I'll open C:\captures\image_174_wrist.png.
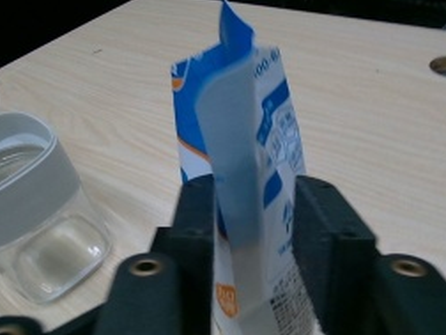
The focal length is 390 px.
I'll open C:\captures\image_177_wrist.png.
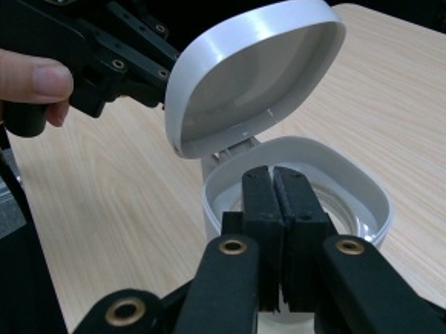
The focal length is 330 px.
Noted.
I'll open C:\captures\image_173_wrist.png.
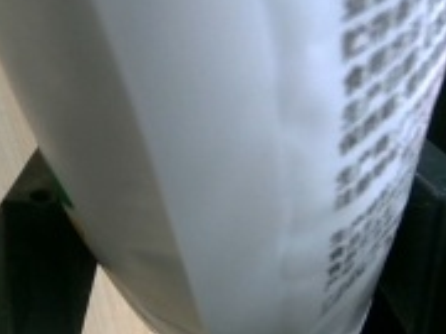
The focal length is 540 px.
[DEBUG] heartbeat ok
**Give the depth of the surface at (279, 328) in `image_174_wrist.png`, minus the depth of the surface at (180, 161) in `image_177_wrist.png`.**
-0.170 m

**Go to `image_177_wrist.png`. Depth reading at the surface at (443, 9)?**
Around 1.607 m

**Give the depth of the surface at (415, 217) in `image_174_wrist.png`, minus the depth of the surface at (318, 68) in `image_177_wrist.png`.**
0.108 m

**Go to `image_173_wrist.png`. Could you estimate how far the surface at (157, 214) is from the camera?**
Around 0.056 m

